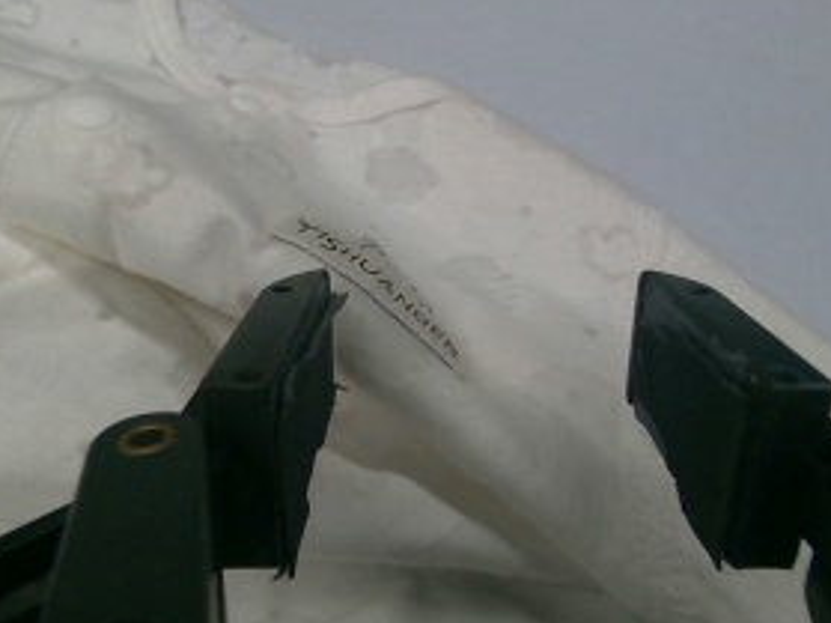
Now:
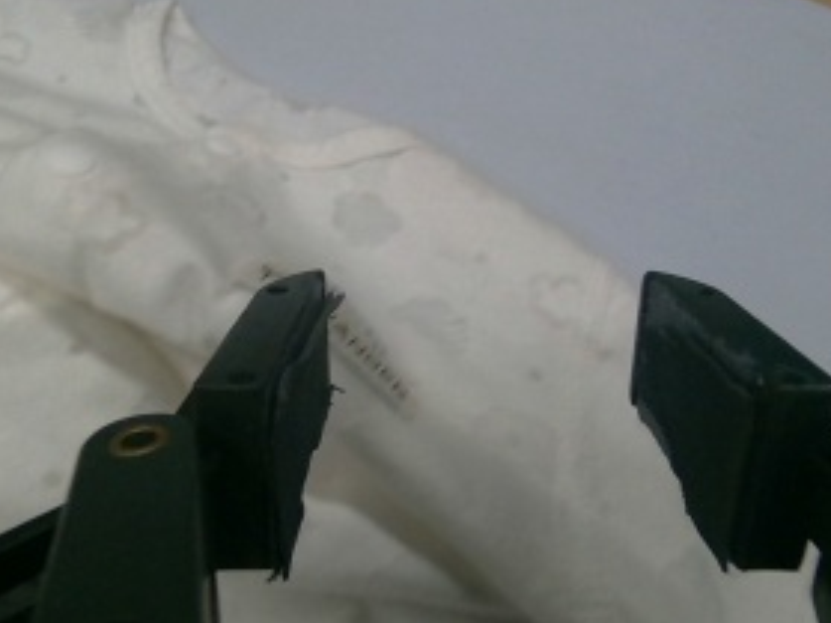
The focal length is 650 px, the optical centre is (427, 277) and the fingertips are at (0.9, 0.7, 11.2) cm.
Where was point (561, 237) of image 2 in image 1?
[610, 187]
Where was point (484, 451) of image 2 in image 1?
[543, 410]
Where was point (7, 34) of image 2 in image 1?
out of view
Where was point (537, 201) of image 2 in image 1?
[582, 150]
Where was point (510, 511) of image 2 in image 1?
[576, 473]
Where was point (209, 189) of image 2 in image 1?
[236, 145]
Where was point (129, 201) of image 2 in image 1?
[153, 153]
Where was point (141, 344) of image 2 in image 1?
[172, 308]
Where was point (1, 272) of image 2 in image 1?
[22, 235]
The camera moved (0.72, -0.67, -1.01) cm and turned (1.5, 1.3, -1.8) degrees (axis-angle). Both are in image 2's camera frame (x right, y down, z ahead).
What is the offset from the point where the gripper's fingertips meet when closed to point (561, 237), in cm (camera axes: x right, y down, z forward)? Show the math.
Match in image 1: (610, 187)
Lens distortion: small
With the camera's turn undone = (610, 187) rotated by (-1.5, -1.3, 1.8) degrees = (596, 210)
Disparity in x = 596 − 561 = 35 px
Pixels from centre = 596 − 427 = 169 px
Depth = (focal length × move right − pixels from centre × move ahead) ÷ disparity = (650 × 0.72 − 169 × (-1.01)) ÷ 35 = (468 − (-170.69)) ÷ 35 = 638.69 ÷ 35 = 18.2 cm
Right of the camera = (x − centre x) × depth ÷ focal length = (561 − 427) × 18.2 ÷ 650 = 3.8 cm
Down from the camera = (y − centre y) × depth ÷ focal length = (237 − 277) × 18.2 ÷ 650 = -1.1 cm
Offset = (right, down, depth) − fingertips = (3.8, -1.1, 18.2) − (0.9, 0.7, 11.2) = (2.9, -1.8, 7.0) cm
Would closing now pinch that exact spot? no
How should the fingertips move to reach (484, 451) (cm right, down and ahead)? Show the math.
Match in image 1: (543, 410)
Lens distortion: small
With the camera's turn undone = (543, 410) rotated by (-1.5, -1.3, 1.8) degrees = (524, 431)
Disparity in x = 524 − 484 = 40 px
Pixels from centre = 524 − 427 = 97 px
Depth = (focal length × move right − pixels from centre × move ahead) ÷ disparity = (650 × 0.72 − 97 × (-1.01)) ÷ 40 = (468 − (-97.97)) ÷ 40 = 565.97 ÷ 40 = 14.1 cm
Right of the camera = (x − centre x) × depth ÷ focal length = (484 − 427) × 14.1 ÷ 650 = 1.2 cm
Down from the camera = (y − centre y) × depth ÷ focal length = (451 − 277) × 14.1 ÷ 650 = 3.8 cm
Offset = (right, down, depth) − fingertips = (1.2, 3.8, 14.1) − (0.9, 0.7, 11.2) = (0.3, 3.1, 2.9) cm
Would closing now pinch that exact spot? no
